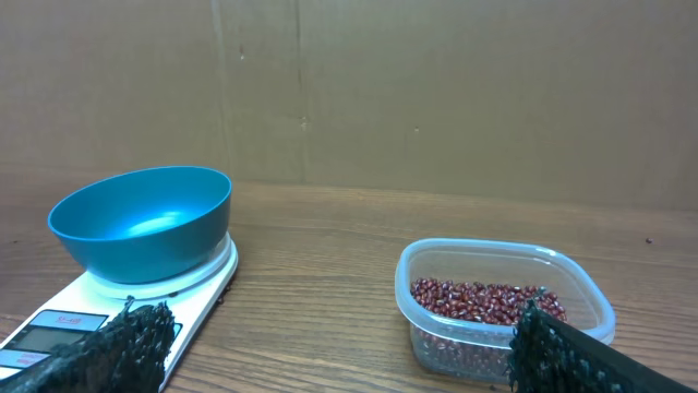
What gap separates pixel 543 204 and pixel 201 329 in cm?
53.6

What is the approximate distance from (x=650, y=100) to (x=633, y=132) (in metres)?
0.05

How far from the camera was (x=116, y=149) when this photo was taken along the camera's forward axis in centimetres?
69.1

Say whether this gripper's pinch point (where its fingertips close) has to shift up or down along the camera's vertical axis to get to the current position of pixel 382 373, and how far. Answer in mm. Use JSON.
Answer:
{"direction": "down", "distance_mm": 114}

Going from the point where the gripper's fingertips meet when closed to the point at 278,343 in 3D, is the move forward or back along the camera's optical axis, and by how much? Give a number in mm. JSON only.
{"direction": "forward", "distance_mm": 227}

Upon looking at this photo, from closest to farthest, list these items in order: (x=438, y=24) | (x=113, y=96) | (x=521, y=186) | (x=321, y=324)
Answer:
(x=321, y=324), (x=438, y=24), (x=521, y=186), (x=113, y=96)

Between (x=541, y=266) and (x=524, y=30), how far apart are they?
35.3cm

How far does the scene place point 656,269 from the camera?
425 millimetres

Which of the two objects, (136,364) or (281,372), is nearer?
(136,364)

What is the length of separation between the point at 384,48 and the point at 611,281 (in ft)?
1.40

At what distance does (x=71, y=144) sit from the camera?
70.3cm

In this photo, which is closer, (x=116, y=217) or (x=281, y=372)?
(x=281, y=372)

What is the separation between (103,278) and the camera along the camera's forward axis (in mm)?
328

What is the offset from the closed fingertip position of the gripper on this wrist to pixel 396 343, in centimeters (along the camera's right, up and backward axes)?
(4.6, -10.0, -22.7)

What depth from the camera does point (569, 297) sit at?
0.988 ft

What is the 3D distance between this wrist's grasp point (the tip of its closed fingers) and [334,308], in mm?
280

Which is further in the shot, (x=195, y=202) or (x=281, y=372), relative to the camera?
(x=195, y=202)

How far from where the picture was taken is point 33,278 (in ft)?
1.32

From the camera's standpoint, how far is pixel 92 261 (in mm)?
306

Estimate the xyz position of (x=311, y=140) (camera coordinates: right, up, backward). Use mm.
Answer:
(-60, 95, -617)

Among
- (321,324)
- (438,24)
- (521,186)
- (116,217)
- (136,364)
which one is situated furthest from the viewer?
(521,186)

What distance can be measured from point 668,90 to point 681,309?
31.7 centimetres

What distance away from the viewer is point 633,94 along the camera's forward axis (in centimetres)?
50.5

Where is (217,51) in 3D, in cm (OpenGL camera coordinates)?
(-21.2, 23.6, -58.1)

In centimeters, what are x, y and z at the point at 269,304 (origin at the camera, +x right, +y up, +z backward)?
(-7.9, -11.3, -36.8)

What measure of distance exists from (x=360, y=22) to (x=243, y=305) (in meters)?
0.43

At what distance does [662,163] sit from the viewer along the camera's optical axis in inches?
21.08
